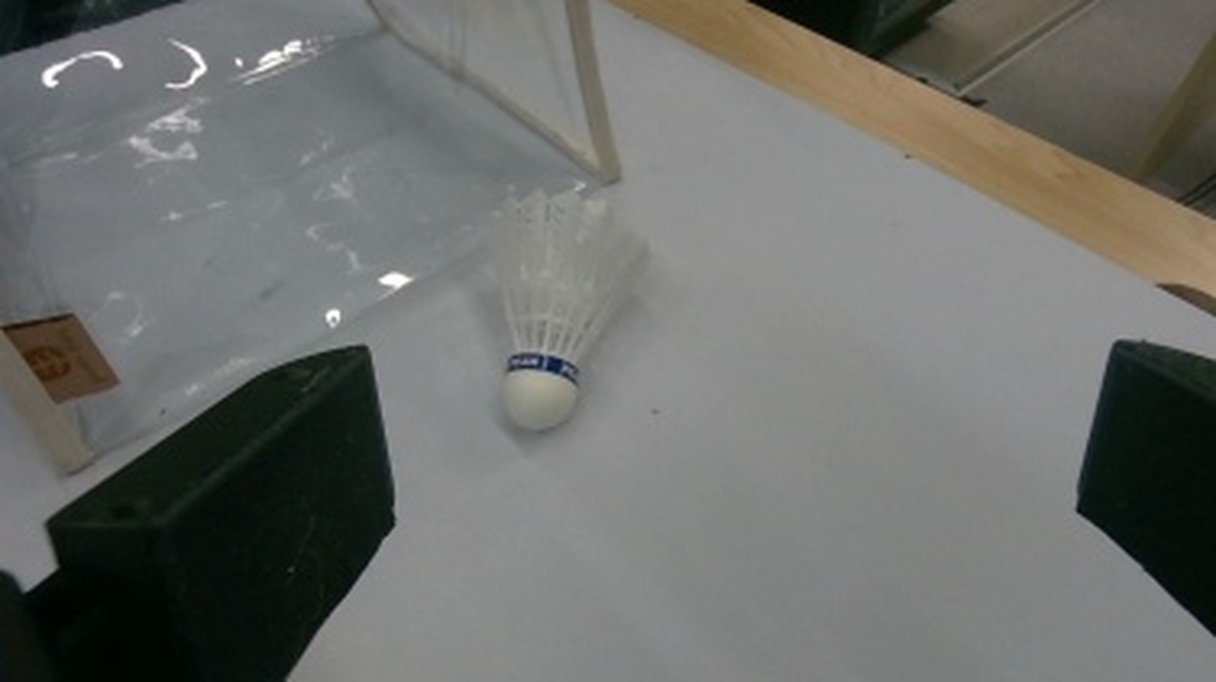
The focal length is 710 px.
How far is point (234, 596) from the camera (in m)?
0.061
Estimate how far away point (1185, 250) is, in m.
0.360
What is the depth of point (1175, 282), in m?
0.345
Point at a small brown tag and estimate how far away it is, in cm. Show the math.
Pixel: (59, 350)
Endpoints: (38, 320), (87, 393)
Size in the image = sqrt((87 - 38)**2 + (393 - 320)**2) = 88 px
Real size ~ 2.7 cm
Depth = focal length * real size / size in the image = 710 * 2.7 / 88 = 21.8 cm
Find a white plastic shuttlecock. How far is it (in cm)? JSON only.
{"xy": [567, 253], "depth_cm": 25.5}
